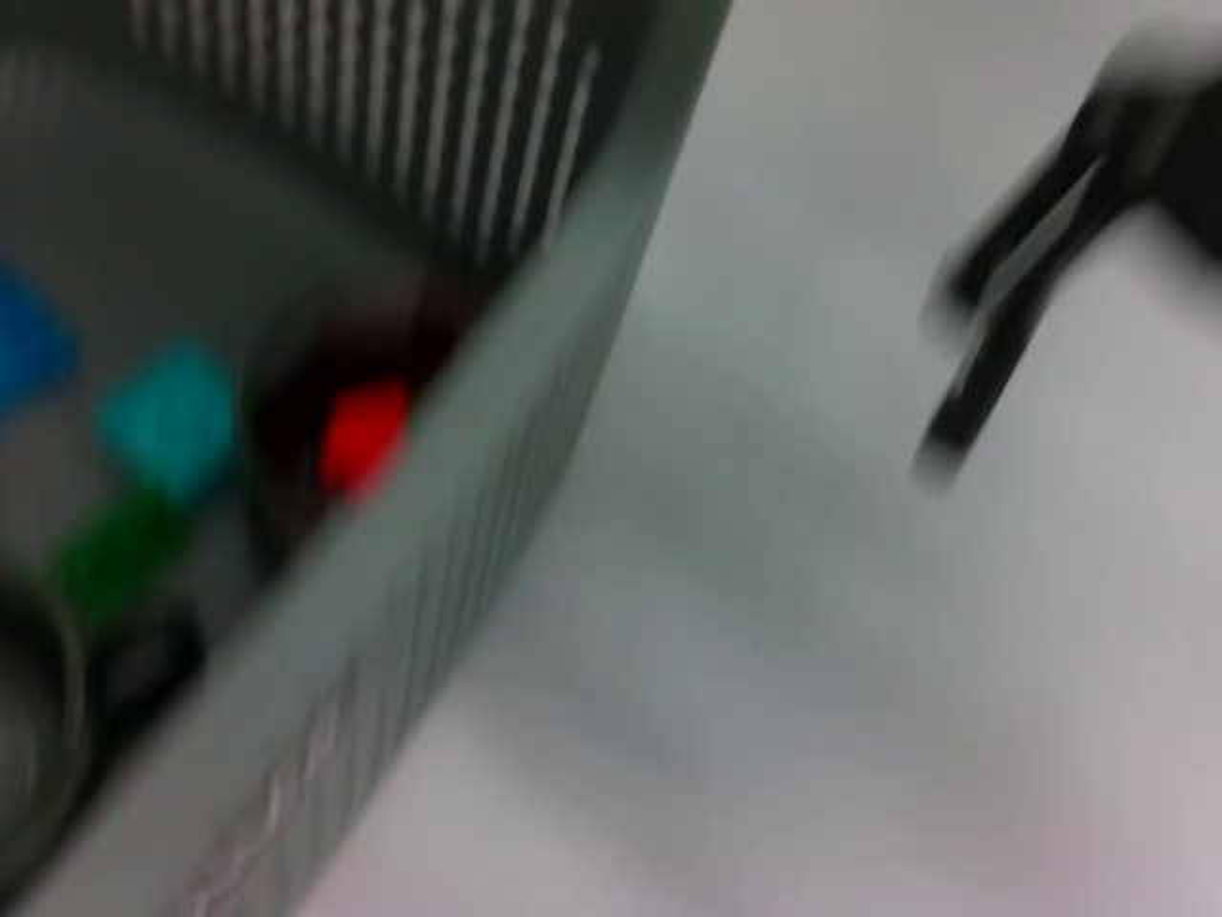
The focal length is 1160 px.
Prompt: If the image were rotated 180 degrees, which side of the small red block at column 367, row 425 would the blue block at column 167, row 425 be on, right or left?
Response: Right

Prompt: Would choosing the small red block at column 367, row 425 be an error if the request was for whichever of the small red block at column 367, row 425 and the green block at column 111, row 562 is further right in the image?
Response: No

